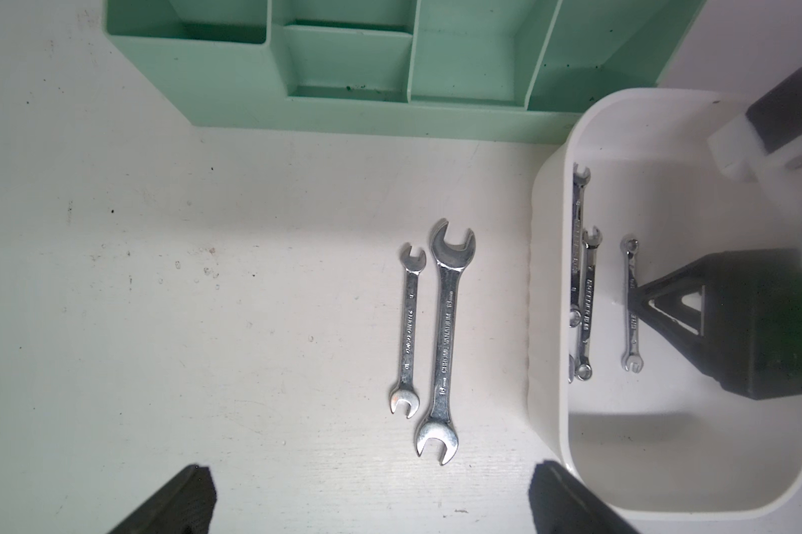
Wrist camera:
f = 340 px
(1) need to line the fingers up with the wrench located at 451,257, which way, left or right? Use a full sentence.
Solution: From the hand's current position, the wrench located at 451,257 is to the right.
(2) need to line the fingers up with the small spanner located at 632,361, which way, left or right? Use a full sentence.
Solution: From the hand's current position, the small spanner located at 632,361 is to the right.
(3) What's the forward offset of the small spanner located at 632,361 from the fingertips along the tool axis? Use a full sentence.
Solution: Moving straight along its axis, the tool tip reaches the level of the small spanner located at 632,361 after 15.1 cm.
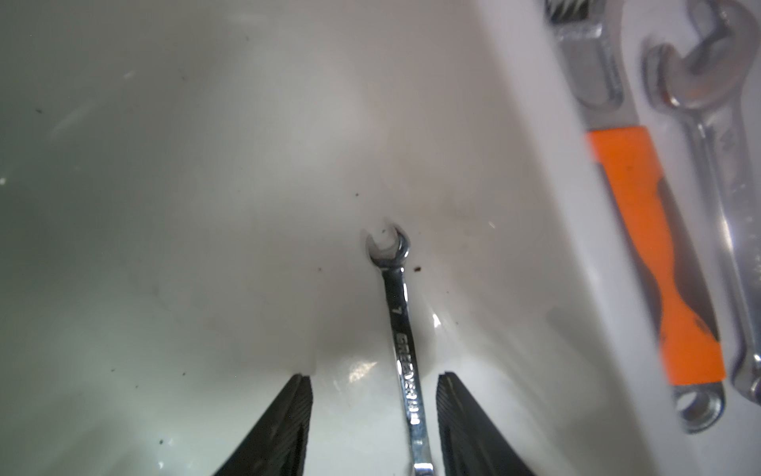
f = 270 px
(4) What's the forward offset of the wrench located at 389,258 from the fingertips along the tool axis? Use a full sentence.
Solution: Moving straight along its axis, the tool tip reaches the level of the wrench located at 389,258 after 1.8 cm.
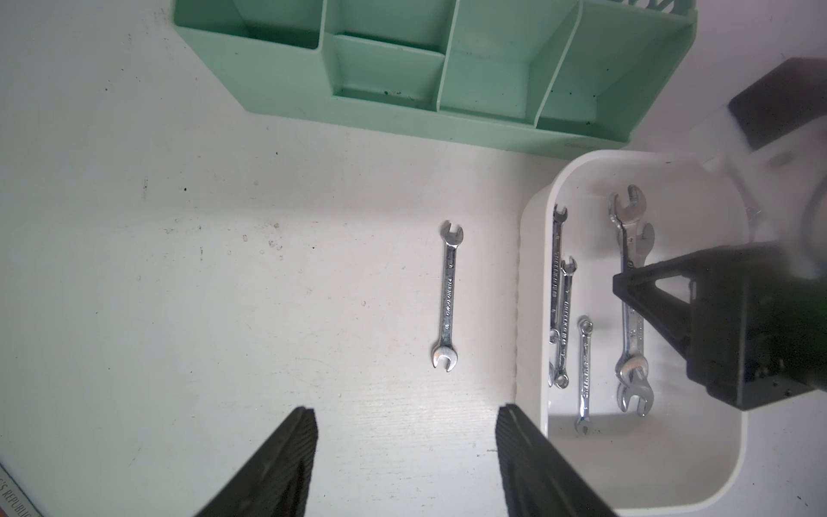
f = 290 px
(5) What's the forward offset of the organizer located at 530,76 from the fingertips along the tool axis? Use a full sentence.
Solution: Moving straight along its axis, the tool tip reaches the level of the organizer located at 530,76 after 22.1 cm.
